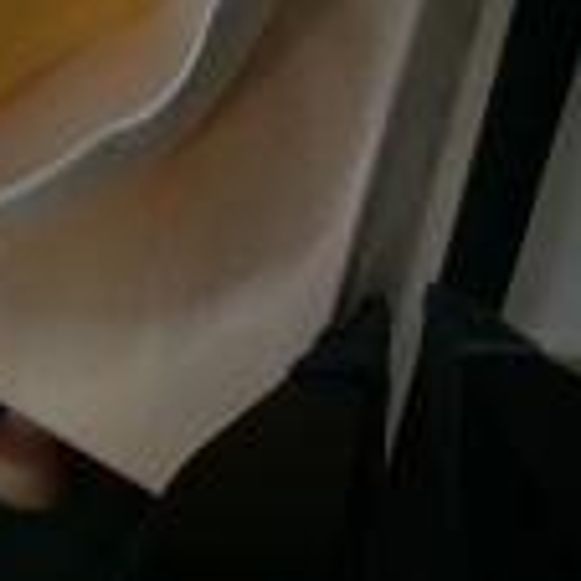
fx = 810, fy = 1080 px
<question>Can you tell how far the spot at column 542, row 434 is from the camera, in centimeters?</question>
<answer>The spot at column 542, row 434 sits about 9.1 centimeters away.</answer>
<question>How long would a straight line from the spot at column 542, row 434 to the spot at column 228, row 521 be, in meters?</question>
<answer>About 0.037 meters.</answer>
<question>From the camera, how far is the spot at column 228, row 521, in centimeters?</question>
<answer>Somewhere near 8.1 centimeters.</answer>
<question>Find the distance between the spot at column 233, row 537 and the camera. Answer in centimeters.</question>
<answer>7.8 centimeters.</answer>
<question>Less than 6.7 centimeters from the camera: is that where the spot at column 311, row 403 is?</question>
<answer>no</answer>
